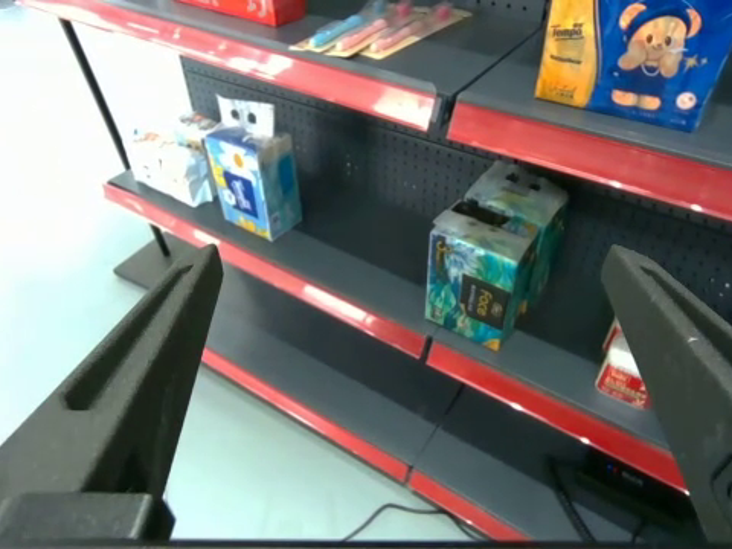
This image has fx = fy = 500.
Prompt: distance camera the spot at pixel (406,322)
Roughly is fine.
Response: Roughly 81 cm.

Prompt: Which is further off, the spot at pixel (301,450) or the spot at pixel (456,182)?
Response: The spot at pixel (301,450).

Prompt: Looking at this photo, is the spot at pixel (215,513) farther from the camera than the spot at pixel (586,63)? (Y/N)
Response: Y.

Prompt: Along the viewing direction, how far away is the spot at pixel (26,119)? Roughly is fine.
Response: Roughly 235 cm.

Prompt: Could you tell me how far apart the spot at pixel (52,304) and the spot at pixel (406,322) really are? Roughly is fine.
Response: Roughly 122 cm.

